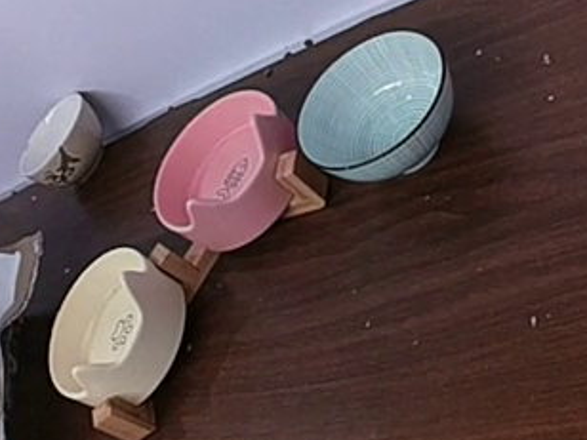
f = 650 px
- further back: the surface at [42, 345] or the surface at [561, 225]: The surface at [42, 345].
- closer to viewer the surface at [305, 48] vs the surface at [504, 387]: The surface at [504, 387].
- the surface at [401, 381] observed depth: 14.0 in.
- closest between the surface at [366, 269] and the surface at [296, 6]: The surface at [366, 269].
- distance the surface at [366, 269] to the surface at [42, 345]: 15.4 in.
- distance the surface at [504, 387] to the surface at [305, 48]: 15.2 in.
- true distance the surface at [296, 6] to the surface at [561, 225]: 14.3 in.
